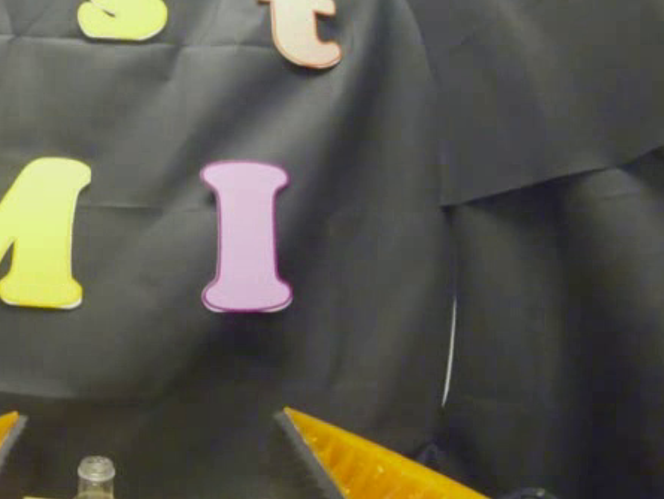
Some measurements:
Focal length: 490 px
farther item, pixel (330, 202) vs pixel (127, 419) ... pixel (330, 202)
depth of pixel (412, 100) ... 104.6 centimeters
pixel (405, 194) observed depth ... 99.5 centimeters
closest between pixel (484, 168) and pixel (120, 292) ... pixel (120, 292)
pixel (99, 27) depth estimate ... 78.0 centimeters
